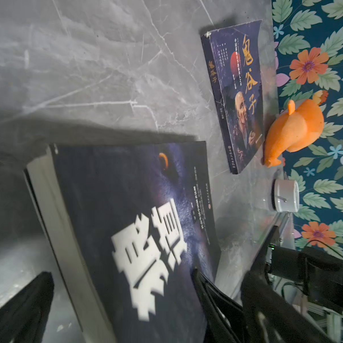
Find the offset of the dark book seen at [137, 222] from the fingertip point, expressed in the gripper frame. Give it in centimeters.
left 0.6, up 0.3 and forward 4.0

